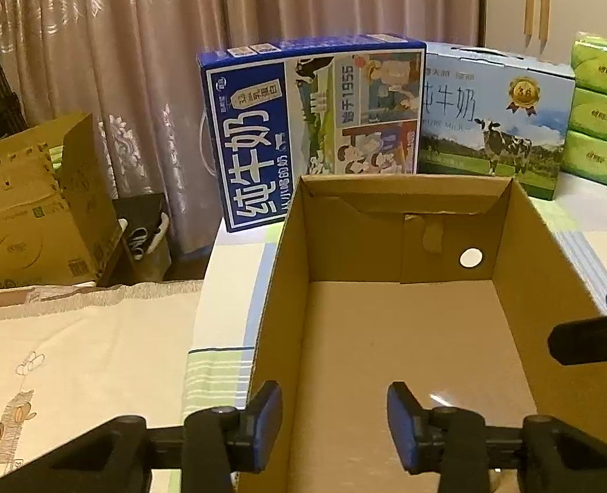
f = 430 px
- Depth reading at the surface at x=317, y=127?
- 51.6 cm
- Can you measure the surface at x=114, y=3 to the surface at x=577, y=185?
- 152.1 cm
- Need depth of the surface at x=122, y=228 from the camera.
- 129.0 cm
